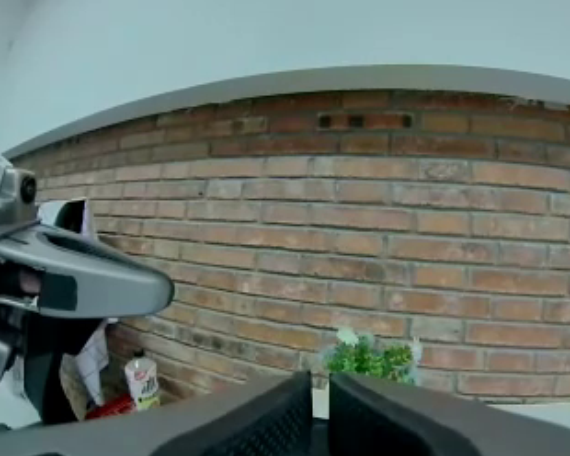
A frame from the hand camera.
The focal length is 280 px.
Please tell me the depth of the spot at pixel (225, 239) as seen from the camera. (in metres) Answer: about 0.745 metres
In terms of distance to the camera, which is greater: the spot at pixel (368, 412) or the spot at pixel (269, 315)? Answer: the spot at pixel (269, 315)
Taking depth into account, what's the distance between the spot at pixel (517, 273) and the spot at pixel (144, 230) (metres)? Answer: about 1.037 metres
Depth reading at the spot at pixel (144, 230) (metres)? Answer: about 0.867 metres
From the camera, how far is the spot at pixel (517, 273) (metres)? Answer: about 0.475 metres
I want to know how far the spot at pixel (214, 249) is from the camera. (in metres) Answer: about 0.757 metres
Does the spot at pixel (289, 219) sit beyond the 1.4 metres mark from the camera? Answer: no
